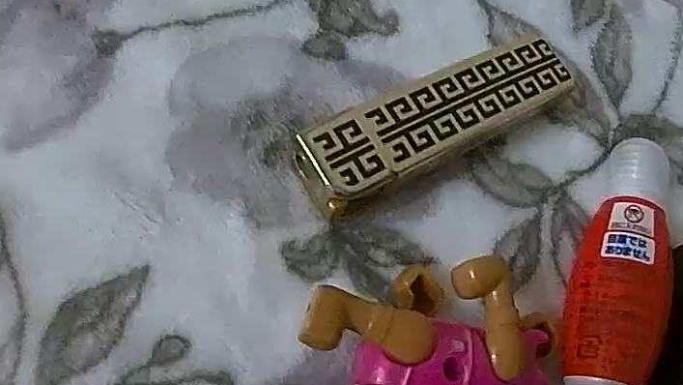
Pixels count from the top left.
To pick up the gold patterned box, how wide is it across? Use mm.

21 mm

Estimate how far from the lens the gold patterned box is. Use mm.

135 mm

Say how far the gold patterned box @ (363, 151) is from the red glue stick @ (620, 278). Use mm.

70 mm

